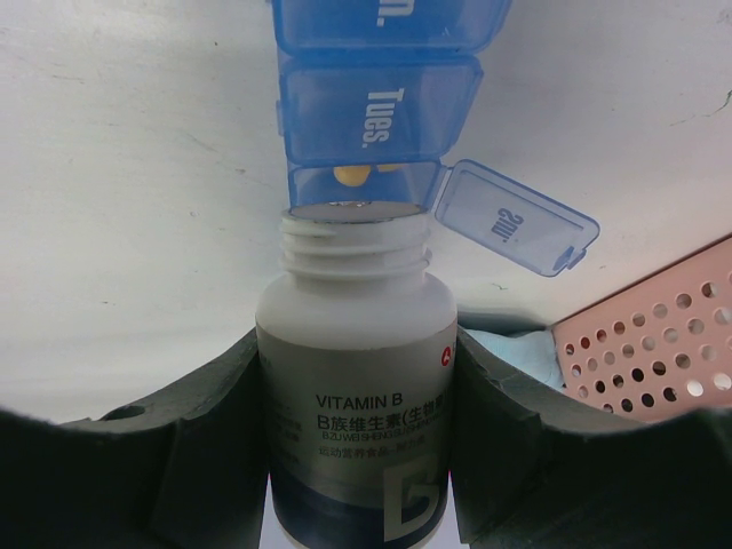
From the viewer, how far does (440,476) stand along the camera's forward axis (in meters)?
0.112

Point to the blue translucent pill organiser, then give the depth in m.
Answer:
[378, 103], 0.087 m

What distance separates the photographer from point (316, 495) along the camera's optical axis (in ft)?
0.331

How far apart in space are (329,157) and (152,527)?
7.5 cm

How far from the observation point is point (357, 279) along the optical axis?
9.0cm

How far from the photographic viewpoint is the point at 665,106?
0.445ft

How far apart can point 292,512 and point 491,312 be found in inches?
8.36

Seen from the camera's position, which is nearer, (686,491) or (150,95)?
(686,491)

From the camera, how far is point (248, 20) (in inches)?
3.57

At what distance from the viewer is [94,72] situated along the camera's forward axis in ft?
0.314

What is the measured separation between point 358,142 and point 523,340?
237mm

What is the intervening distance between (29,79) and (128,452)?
88 mm

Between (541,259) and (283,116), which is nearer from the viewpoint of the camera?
(283,116)

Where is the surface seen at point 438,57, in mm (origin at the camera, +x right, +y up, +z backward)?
(13, 39, -80)

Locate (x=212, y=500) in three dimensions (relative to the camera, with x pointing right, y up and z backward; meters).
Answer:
(-0.027, -0.040, -0.079)

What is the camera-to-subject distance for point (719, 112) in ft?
0.467

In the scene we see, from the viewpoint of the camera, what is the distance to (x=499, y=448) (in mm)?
79

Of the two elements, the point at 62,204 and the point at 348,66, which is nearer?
the point at 348,66
